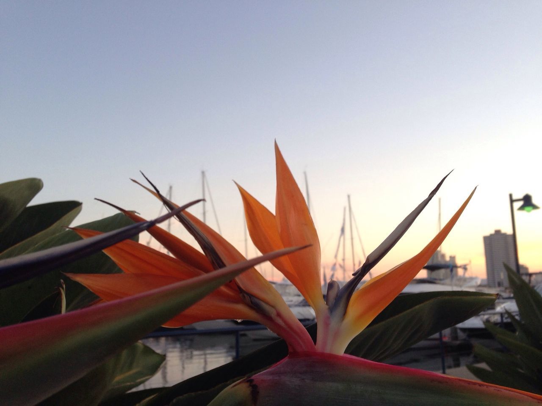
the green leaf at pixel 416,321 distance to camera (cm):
60.5
